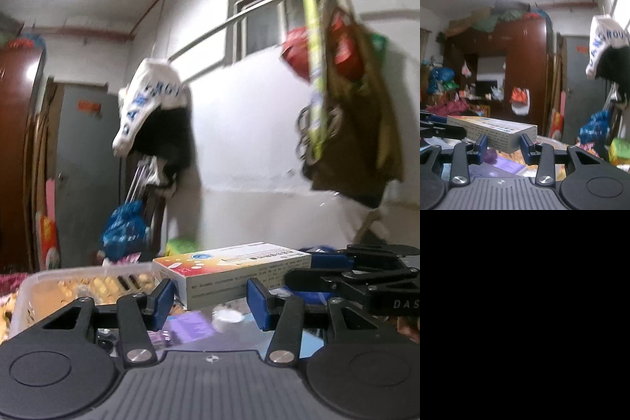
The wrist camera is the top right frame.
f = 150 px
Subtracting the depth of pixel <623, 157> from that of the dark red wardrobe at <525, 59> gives 1.7 m.
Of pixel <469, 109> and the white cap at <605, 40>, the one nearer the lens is the white cap at <605, 40>.
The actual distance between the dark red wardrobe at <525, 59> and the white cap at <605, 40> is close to 1.7 m.
